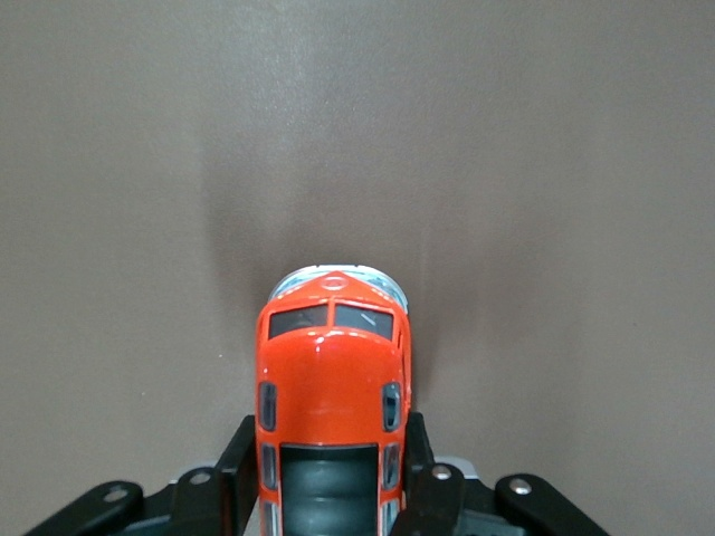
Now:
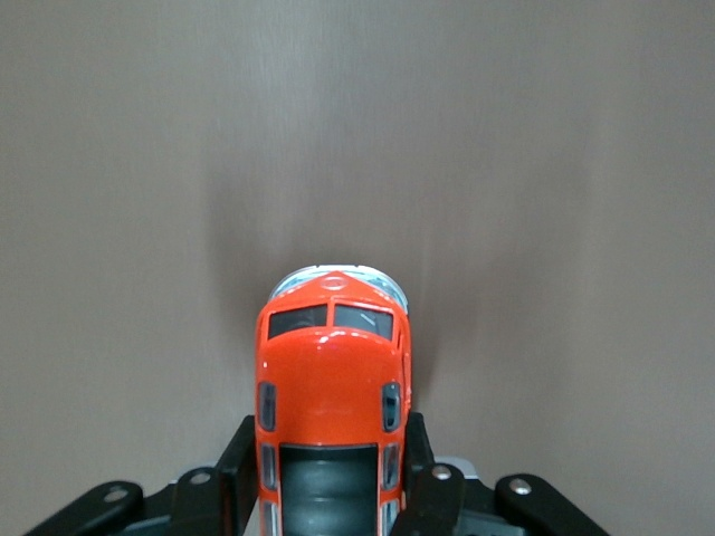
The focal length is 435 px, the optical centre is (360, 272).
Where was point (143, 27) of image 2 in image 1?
[148, 278]
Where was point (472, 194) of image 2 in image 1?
[453, 412]
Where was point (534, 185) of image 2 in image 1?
[511, 402]
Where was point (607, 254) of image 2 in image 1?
[581, 458]
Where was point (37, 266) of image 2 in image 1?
[59, 482]
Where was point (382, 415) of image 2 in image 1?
moved
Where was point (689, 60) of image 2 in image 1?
[652, 290]
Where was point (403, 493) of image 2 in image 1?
on the gripper
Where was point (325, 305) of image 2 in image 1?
moved
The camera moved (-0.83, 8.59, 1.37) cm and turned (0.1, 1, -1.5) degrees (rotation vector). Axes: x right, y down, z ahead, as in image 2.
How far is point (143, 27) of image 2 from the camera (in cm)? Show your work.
In image 1: (148, 278)
Lens distortion: small
With the camera's turn undone = (148, 278) rotated by (-0.1, -1, 1.5) degrees = (138, 273)
Parallax in y = 273 - 27 = 246 px
Pixels from centre = 273 - 272 = 1 px
Depth = (focal length × move down - pixels from centre × move ahead) / parallax = (435 × 8.59 - 1 × 1.37) / 246 = (3736.65 - 1.37) / 246 = 3735.28 / 246 = 15.2 cm
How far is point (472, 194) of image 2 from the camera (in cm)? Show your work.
In image 1: (453, 412)
Lens distortion: small
With the camera's turn undone = (453, 412) rotated by (-0.1, -1, 1.5) degrees = (441, 415)
Parallax in y = 415 - 194 = 221 px
Pixels from centre = 415 - 272 = 143 px
Depth = (focal length × move down - pixels from centre × move ahead) / parallax = (435 × 8.59 - 143 × 1.37) / 221 = (3736.65 - 195.91) / 221 = 3540.74 / 221 = 16.0 cm
